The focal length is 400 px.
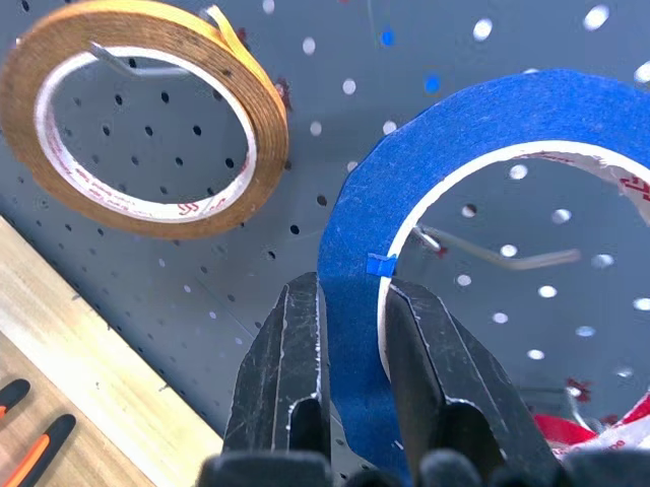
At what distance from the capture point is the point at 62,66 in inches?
5.52

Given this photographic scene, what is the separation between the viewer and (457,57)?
157mm

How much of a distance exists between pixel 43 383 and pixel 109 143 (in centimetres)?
17.7

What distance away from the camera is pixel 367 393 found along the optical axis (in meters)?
0.10

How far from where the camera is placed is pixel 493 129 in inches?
3.65

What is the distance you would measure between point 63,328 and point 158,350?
0.07 m

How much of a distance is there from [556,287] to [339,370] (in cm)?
13.1

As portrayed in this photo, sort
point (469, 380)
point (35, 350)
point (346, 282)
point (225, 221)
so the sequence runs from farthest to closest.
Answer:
point (35, 350), point (225, 221), point (346, 282), point (469, 380)

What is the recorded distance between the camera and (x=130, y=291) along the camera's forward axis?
0.32 metres

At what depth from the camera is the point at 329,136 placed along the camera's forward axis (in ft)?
0.62

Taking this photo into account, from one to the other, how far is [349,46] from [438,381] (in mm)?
149

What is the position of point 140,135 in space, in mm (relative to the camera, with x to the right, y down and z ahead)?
(-105, -64, 234)

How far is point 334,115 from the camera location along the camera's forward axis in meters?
0.18

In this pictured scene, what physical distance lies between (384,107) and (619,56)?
0.09 metres

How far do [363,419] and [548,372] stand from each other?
142 millimetres

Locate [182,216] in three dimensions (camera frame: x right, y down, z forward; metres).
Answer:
(-0.073, -0.014, 0.214)

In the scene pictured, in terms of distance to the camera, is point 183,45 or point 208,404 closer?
point 183,45

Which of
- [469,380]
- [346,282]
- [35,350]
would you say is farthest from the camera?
[35,350]

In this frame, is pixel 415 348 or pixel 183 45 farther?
pixel 183 45

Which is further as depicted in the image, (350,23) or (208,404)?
(208,404)

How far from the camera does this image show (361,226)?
99mm

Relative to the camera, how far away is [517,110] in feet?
0.30

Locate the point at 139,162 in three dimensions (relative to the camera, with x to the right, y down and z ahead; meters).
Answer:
(-0.111, -0.050, 0.246)
